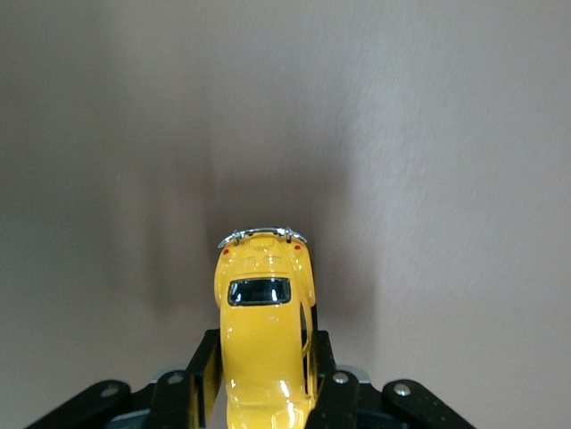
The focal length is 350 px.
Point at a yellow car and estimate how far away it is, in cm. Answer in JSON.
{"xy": [264, 290], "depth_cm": 14.8}
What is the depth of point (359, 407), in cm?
10.6
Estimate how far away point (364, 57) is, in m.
0.159
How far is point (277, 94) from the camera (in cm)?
16.4
